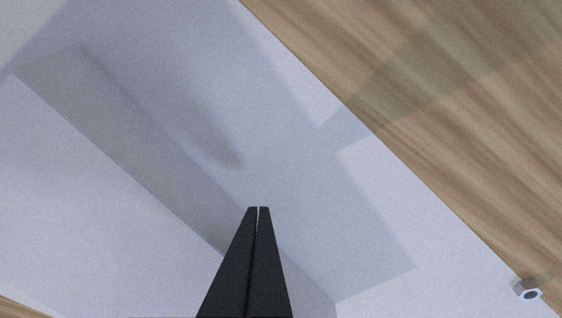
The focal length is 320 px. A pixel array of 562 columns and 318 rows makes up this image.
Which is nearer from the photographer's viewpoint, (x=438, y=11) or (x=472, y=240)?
(x=438, y=11)

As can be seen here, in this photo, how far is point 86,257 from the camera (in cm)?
14.9

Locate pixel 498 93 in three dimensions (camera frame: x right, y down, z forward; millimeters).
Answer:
(97, -29, 145)

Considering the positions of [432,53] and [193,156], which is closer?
[432,53]

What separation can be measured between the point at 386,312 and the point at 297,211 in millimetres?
114

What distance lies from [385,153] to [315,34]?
0.067 meters

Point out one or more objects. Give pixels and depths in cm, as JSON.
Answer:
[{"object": "nut", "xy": [527, 290], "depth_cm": 20.6}]

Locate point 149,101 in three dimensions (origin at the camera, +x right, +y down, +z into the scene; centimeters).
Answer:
(-6.0, -2.6, 14.7)

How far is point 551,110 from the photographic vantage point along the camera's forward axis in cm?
14.9

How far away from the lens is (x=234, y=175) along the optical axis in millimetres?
169

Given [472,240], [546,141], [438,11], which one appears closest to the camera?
[438,11]

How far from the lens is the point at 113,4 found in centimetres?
12.6

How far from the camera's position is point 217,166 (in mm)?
166

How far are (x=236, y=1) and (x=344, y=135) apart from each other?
0.075m

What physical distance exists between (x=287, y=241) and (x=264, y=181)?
0.151 feet

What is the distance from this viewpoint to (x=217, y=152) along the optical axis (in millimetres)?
162

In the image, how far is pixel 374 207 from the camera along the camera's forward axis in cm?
17.9

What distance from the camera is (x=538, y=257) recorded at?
200mm
